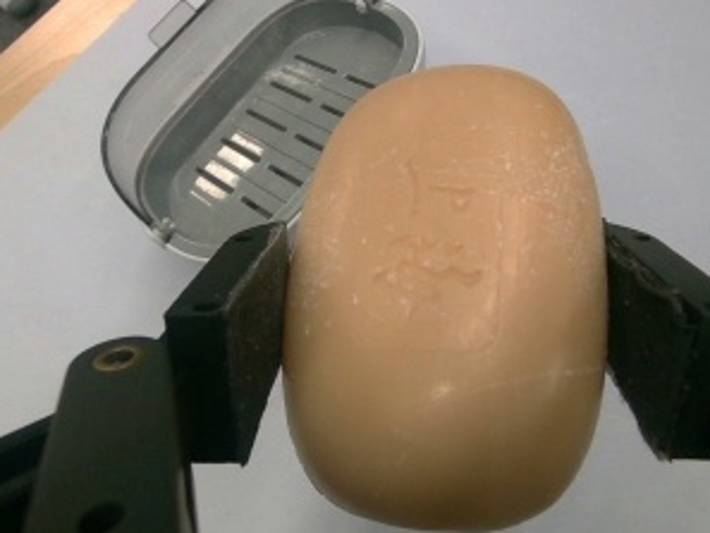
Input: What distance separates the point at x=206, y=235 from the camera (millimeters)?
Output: ~192 mm
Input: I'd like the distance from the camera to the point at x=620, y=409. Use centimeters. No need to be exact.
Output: ~19 cm
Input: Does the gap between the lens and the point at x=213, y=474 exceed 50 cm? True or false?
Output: false
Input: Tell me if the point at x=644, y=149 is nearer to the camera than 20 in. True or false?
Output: true
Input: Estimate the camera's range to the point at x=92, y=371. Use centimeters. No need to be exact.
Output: ~7 cm
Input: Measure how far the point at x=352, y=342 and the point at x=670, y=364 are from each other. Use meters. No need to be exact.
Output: ~0.05 m
